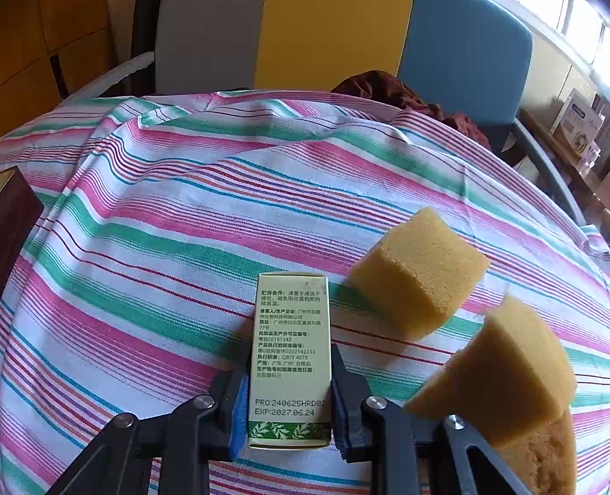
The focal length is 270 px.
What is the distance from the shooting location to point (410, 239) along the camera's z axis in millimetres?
132

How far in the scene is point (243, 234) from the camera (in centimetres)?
15.9

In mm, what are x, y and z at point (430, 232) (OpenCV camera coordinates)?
(69, -10, 138)

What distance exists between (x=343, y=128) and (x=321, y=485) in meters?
0.241

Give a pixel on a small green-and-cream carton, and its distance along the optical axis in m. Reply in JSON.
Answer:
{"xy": [291, 359], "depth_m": 0.093}

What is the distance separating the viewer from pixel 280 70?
626 millimetres

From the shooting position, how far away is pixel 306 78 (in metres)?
0.629

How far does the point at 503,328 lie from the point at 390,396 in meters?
0.071

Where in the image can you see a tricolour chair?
(339, 31)

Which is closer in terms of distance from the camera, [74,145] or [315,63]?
[74,145]

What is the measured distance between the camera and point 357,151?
206mm

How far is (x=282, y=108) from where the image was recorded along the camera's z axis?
23.0cm

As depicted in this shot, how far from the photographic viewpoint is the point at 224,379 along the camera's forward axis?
0.085 metres

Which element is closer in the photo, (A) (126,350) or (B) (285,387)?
(B) (285,387)

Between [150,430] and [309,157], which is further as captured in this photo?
[309,157]

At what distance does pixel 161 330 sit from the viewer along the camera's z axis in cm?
11.8

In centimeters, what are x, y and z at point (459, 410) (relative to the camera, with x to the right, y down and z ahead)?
(6.2, 6.1, 7.8)

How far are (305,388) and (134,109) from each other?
1.128 feet

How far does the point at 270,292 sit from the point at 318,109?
21.4cm
